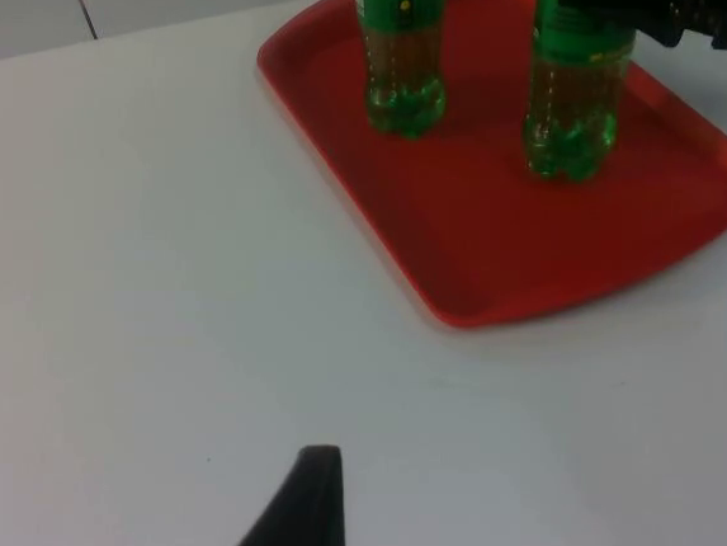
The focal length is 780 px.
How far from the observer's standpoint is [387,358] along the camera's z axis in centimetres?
47.0

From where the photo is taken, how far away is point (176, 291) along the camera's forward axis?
20.24 inches

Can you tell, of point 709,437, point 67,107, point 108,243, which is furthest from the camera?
point 67,107

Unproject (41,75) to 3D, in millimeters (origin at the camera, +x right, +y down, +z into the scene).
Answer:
(-277, -170, 679)

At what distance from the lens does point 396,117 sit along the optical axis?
1.896ft

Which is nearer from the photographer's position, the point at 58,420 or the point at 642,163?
the point at 58,420

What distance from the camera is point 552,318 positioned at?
48.2 centimetres

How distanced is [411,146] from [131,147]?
218mm

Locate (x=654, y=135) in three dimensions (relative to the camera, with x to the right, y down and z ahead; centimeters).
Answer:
(21.3, -10.1, 57.7)

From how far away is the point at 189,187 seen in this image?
1.896 feet

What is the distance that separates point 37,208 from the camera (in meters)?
0.57

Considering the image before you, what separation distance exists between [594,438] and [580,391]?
0.03 m

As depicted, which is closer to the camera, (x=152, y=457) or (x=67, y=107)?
(x=152, y=457)

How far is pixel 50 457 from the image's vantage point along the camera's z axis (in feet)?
1.45

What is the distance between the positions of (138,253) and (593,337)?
0.30 m

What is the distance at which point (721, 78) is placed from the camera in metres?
0.62

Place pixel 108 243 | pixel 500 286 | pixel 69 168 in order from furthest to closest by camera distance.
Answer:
1. pixel 69 168
2. pixel 108 243
3. pixel 500 286

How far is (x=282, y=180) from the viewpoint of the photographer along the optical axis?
0.57 meters

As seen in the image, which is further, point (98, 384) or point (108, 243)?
point (108, 243)

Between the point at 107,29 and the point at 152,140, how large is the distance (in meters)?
0.15

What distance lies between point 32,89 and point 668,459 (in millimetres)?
569

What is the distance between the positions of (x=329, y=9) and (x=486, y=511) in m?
0.45

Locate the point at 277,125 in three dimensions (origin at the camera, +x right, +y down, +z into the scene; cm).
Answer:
(-6.8, -11.7, 61.8)
